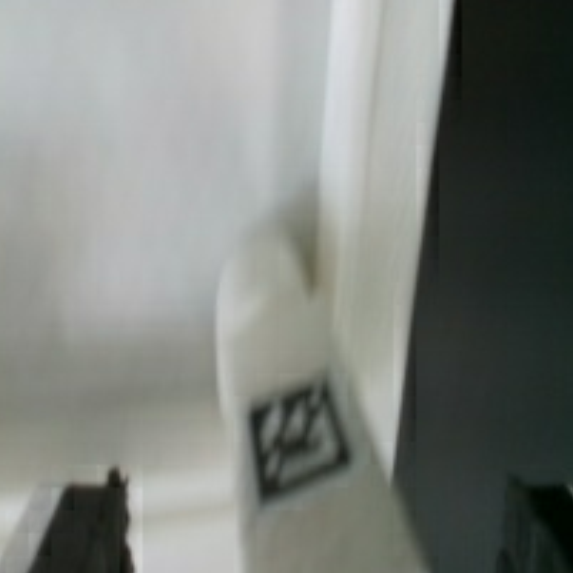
Does the camera see the spot at (95, 440) at a greater distance than the tagged white leg seen at (297, 391)? Reply YES or NO. Answer: YES.
Estimate depth: the spot at (132, 508). No need to be exact. Reply in plain English. Answer: The spot at (132, 508) is at a depth of 145 millimeters.
Compute the depth of the spot at (255, 49) in camera coordinates. No need to be exact. Reply in plain English. Answer: In camera coordinates, the spot at (255, 49) has a depth of 143 millimeters.
